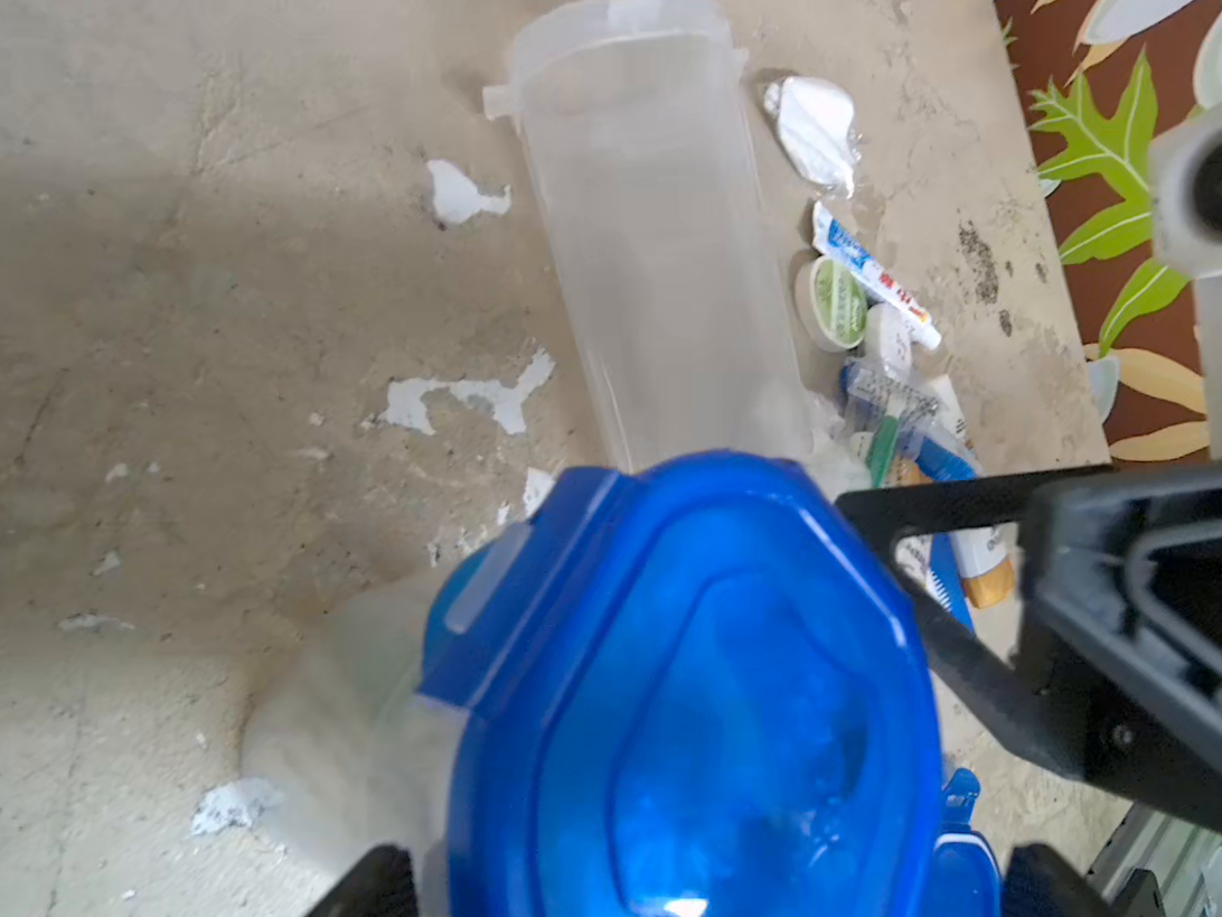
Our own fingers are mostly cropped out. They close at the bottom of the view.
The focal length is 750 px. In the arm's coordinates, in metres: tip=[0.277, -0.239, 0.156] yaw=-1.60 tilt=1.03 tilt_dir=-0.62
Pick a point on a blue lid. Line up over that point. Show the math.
Blue lid: at (671, 646)
Going straight down, the gripper lands at: (723, 890)
Error right in the picture: about -0.010 m
Error up in the picture: about 0.027 m
Picture right, in the arm's axes = (cos(yaw), sin(yaw)) = (cos(-1.60), sin(-1.60)) = (-0.029, -1.000)
Picture up, in the arm's axes = (-sin(yaw), cos(yaw)) = (1.000, -0.029)
Move = error right * picture right + error up * picture up = -0.010 * (-0.029, -1.000) + 0.027 * (1.000, -0.029) = (0.027, 0.009) m
New position = tip + move = (0.277, -0.239) + (0.027, 0.009) = (0.304, -0.230) m
Length of the move = sqrt(0.027^2 + 0.009^2) = 0.028 m
Lined up before moving (within 0.02 m)? 0.028 >= 0.02, so no
